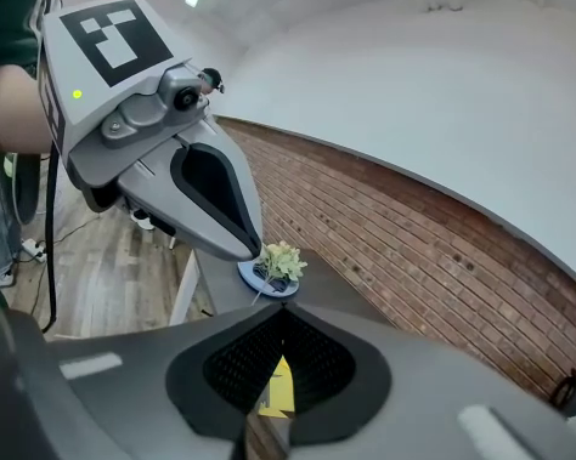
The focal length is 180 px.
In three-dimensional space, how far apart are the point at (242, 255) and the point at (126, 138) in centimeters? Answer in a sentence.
The vector from the point at (242, 255) to the point at (126, 138) has a length of 9.9 cm.

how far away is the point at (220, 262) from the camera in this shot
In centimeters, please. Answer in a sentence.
Relative to the camera, the point at (220, 262) sits at a depth of 62.1 cm.

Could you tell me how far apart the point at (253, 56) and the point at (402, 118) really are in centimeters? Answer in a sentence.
The segment joining the point at (253, 56) and the point at (402, 118) has a length of 332.6 cm.

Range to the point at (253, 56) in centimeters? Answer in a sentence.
The camera sees the point at (253, 56) at a depth of 250.1 cm.

